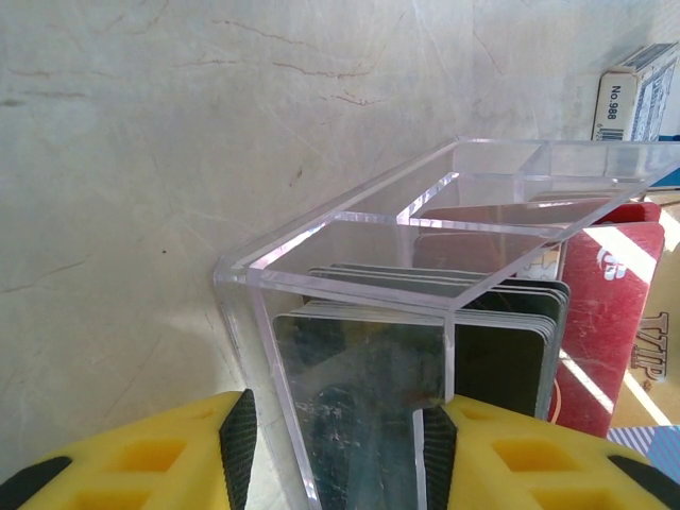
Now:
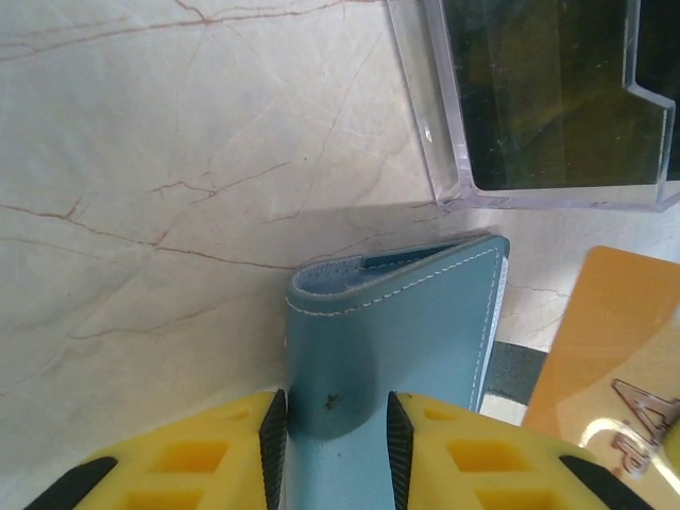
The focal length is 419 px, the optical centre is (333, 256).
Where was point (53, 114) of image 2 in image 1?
out of view
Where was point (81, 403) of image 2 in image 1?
out of view
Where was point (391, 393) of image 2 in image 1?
on the gripper
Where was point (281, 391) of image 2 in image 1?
on the gripper
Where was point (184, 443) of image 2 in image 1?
on the gripper
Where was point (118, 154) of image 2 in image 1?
out of view
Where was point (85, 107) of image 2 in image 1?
out of view
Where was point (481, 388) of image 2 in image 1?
out of view
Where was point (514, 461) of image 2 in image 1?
on the gripper
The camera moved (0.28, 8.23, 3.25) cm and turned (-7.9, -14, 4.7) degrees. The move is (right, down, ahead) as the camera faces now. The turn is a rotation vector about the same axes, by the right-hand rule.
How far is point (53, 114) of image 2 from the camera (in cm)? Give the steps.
In image 1: out of view, so can't triangulate
Depth by eye ≈ 6.2 cm
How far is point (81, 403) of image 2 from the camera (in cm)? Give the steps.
In image 1: out of view, so can't triangulate
Depth by eye ≈ 7.8 cm
